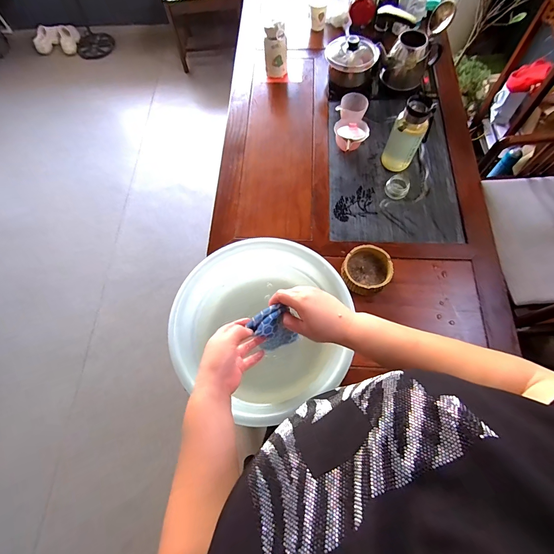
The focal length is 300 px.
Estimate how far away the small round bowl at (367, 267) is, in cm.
76.7
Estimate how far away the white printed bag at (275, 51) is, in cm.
99.6
